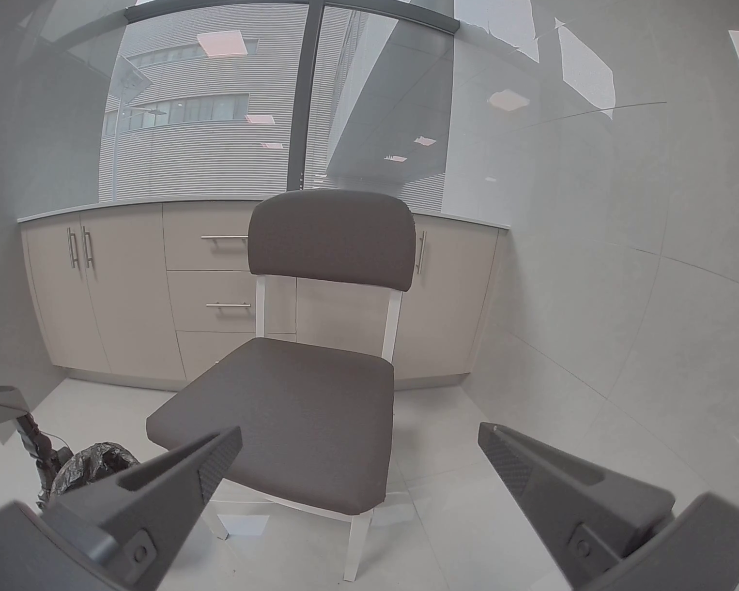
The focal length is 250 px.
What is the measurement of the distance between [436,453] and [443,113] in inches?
66.82

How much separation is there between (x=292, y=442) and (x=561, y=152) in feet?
3.43

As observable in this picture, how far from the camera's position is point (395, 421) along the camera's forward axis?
94.1 centimetres

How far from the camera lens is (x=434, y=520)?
544 mm

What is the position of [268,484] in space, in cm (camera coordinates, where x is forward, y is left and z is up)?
(23.4, 11.7, -22.2)

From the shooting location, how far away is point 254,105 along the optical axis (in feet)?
3.14

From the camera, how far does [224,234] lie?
699 millimetres

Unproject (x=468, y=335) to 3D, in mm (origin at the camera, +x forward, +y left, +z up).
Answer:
(1033, -426, -167)

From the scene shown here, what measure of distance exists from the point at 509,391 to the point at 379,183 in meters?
1.15

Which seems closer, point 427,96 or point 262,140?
point 262,140

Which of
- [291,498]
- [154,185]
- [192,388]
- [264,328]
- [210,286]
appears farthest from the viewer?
[154,185]

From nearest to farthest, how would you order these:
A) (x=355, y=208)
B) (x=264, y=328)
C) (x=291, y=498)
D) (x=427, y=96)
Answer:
(x=291, y=498)
(x=355, y=208)
(x=264, y=328)
(x=427, y=96)

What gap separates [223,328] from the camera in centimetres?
78.9

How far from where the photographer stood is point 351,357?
556mm

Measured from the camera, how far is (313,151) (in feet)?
3.63

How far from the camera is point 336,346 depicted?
2.971 ft

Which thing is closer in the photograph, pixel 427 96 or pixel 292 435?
pixel 292 435

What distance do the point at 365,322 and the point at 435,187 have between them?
0.95m

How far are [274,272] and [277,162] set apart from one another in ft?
2.66

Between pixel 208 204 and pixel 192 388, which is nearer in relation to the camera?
pixel 192 388

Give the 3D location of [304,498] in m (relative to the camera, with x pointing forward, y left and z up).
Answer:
(0.225, 0.070, -0.227)

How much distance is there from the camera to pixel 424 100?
3.906 ft

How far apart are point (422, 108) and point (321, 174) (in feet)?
2.27
